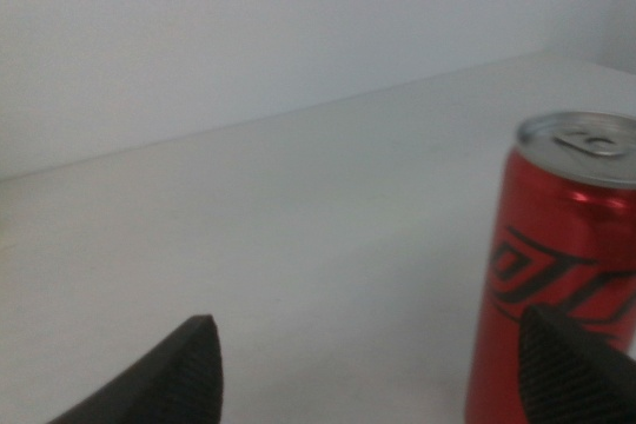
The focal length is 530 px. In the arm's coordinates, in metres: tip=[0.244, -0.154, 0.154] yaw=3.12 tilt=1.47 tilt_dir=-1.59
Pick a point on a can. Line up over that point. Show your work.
Can: at (585, 259)
Where the gripper would land: below the image
Offset right in the image ~ 0.067 m
Offset up in the image ~ 0.047 m
Image right, in the arm's axes = (cos(yaw), sin(yaw)) = (cos(3.12), sin(3.12)) = (-1.000, 0.022)
Image up, in the arm's axes = (-sin(yaw), cos(yaw)) = (-0.022, -1.000)
Move = offset right * image right + offset up * image up = 0.067 * (-1.000, 0.022) + 0.047 * (-0.022, -1.000) = (-0.068, -0.046) m
New position = tip + move = (0.244, -0.154) + (-0.068, -0.046) = (0.176, -0.200) m
Distance to move = sqrt((-0.068)**2 + (-0.046)**2) = 0.082 m
Lined up to begin with (within 0.02 m)? 0.082 >= 0.02, so no
